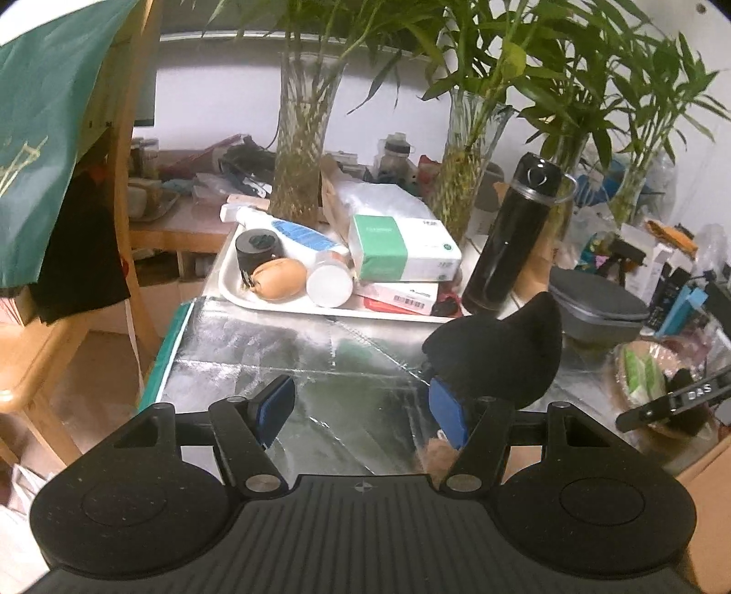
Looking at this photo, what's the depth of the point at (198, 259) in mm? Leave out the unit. 739
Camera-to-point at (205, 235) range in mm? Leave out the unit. 673
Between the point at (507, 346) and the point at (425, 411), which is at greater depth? point at (425, 411)
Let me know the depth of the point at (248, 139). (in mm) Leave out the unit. 711
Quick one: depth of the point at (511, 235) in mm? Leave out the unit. 407
